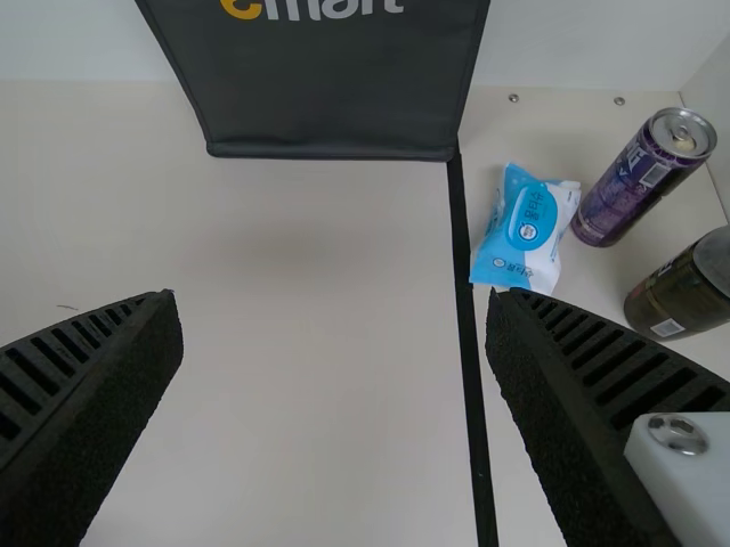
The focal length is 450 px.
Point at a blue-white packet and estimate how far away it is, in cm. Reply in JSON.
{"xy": [530, 228], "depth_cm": 44.2}
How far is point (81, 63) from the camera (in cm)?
56.8
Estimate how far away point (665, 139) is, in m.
0.37
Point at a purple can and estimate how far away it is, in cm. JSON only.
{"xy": [638, 179], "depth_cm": 39.8}
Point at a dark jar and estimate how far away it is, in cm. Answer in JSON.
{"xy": [689, 284], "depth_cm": 37.5}
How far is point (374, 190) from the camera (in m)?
0.53
